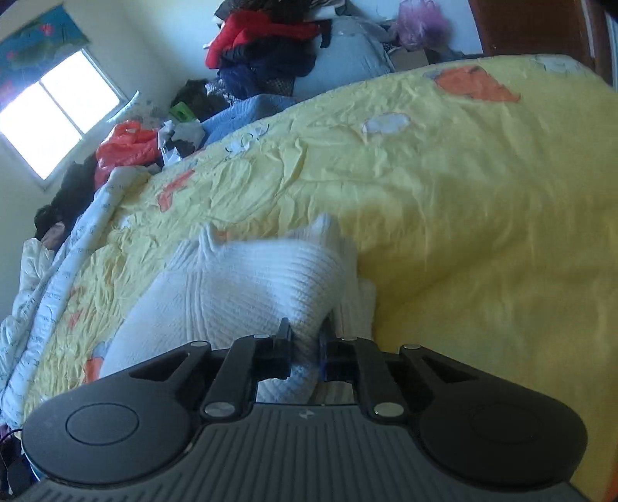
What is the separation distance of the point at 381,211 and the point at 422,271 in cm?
7.2

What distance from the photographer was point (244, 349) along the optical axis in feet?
0.279

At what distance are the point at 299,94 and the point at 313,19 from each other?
0.488m

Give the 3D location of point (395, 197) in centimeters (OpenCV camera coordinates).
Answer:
(7.7, -5.1, 23.1)

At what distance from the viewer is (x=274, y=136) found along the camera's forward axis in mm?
441

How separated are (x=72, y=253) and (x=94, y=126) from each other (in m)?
1.934

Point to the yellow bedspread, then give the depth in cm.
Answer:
(443, 216), 19.4 cm

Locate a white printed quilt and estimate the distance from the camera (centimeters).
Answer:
(58, 278), 54.8 centimeters

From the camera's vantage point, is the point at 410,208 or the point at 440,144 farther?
the point at 440,144

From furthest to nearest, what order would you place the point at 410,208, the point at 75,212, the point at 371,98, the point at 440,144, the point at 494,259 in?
the point at 75,212
the point at 371,98
the point at 440,144
the point at 410,208
the point at 494,259

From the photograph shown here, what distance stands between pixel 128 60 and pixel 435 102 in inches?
114.12

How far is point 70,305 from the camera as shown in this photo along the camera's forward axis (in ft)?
1.722

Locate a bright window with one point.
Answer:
(58,115)

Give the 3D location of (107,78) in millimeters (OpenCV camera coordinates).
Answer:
(-1740, -1597, 1726)

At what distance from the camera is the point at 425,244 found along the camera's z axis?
0.620 feet

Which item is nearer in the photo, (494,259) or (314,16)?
(494,259)

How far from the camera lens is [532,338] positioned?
11.6 centimetres

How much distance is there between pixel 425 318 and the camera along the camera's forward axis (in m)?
0.159

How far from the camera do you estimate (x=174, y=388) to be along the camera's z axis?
6.2cm

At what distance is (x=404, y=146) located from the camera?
0.884 feet
